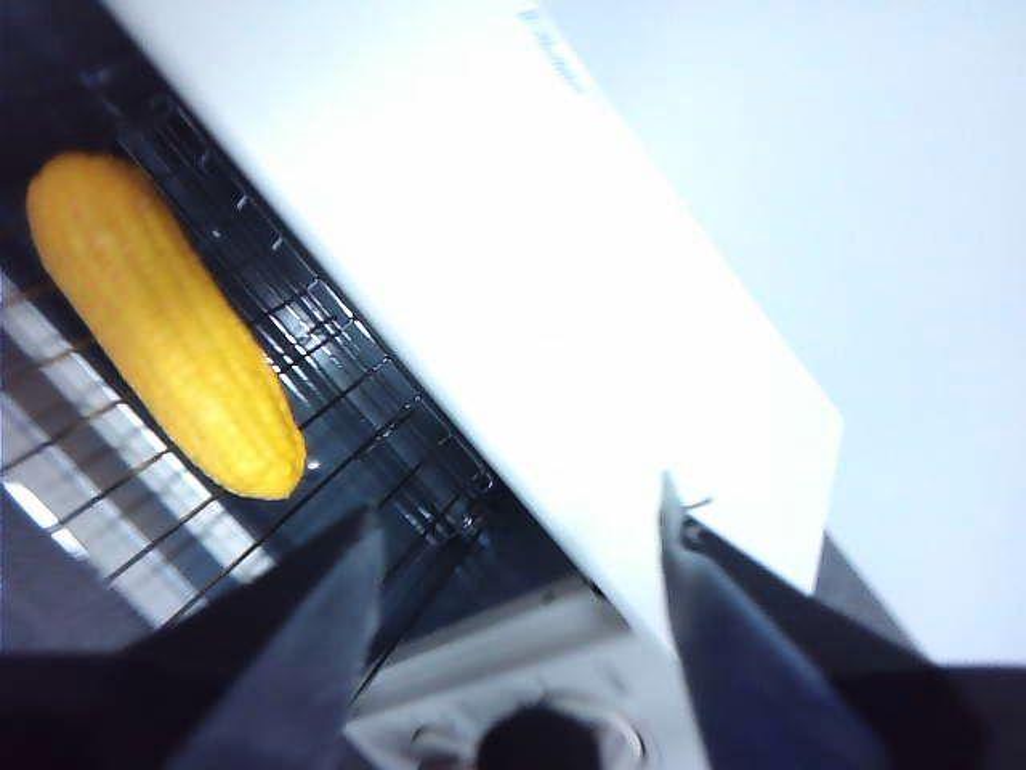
the corn span across - 4.2 centimeters
length (the corn) - 13.3 centimeters
